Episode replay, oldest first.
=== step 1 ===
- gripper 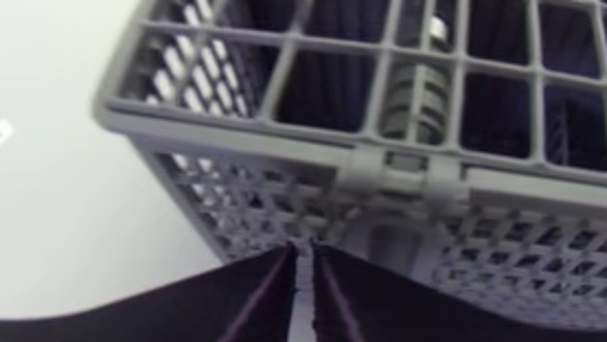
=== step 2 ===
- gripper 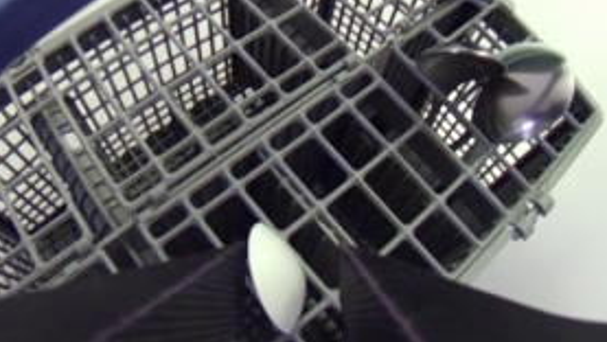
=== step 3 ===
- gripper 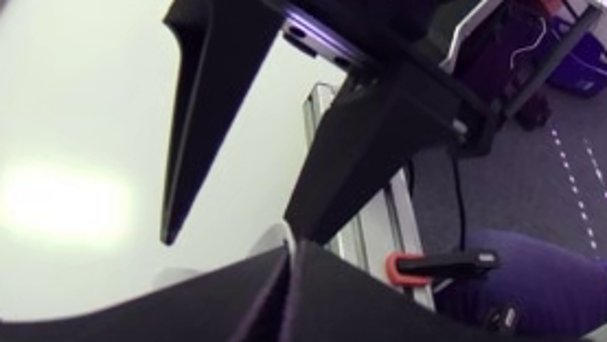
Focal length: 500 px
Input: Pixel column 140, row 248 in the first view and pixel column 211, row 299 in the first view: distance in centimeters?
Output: 14.2
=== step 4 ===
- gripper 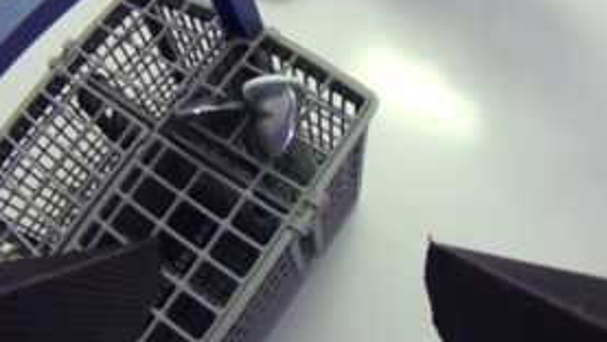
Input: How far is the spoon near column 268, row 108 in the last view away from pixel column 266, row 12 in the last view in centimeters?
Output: 21.8
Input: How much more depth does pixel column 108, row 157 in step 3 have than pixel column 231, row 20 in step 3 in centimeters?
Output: 27.7
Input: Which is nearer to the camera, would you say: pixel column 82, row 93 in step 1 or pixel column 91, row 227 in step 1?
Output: pixel column 91, row 227 in step 1
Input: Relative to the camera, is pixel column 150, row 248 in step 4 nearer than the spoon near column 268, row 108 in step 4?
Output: Yes
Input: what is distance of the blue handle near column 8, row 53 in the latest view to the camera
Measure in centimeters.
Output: 11.2
